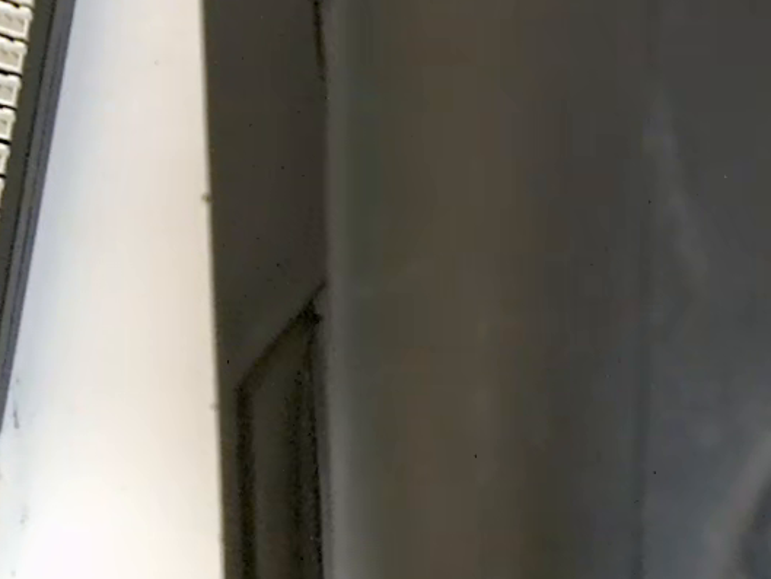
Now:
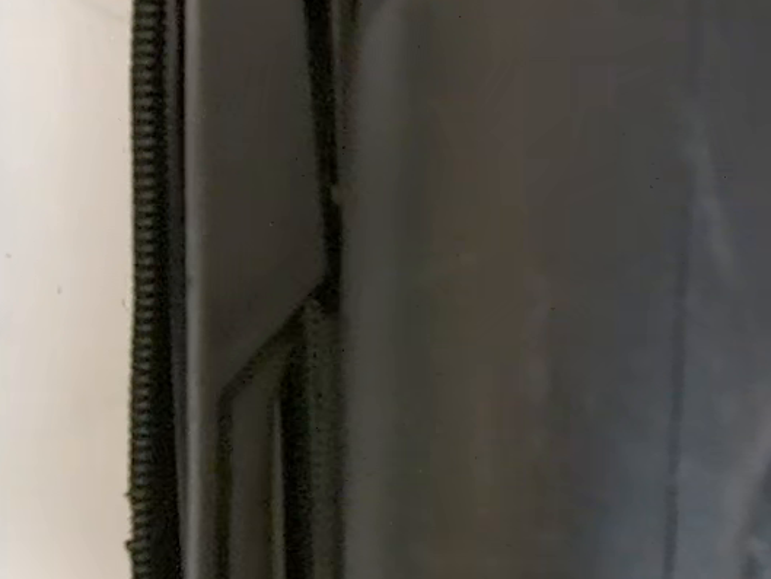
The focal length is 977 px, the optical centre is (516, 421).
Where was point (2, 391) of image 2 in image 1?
[160, 120]
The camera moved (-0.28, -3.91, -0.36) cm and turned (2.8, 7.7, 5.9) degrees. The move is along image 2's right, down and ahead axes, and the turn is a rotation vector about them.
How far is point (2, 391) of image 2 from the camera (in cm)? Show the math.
Match in image 1: (160, 120)
Lens distortion: small, but non-square pixels can throw off triangulation
Depth by eye ≈ 22.7 cm
